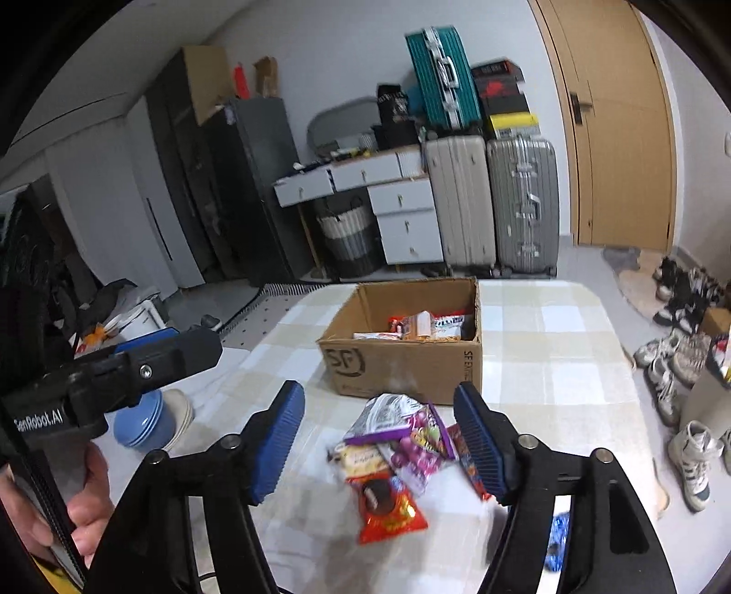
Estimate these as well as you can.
Input: the surface at (x=365, y=212) vs the brown cardboard box at pixel (x=412, y=366), which is further away
Reply in plain English.
Output: That's the surface at (x=365, y=212).
Input: What is the distance between the surface at (x=597, y=304) and the brown cardboard box at pixel (x=412, y=366), measured point to point? Reply in plain English.
Output: Somewhere around 0.407 m.
Input: Not the pixel distance, the real one: how far is the surface at (x=362, y=518) from the surface at (x=561, y=159)? Reply in plain English.
Output: Around 2.078 m.
Input: What is the distance between the camera and the surface at (x=387, y=147)? Reply in plain English.
Output: Around 1.450 m.
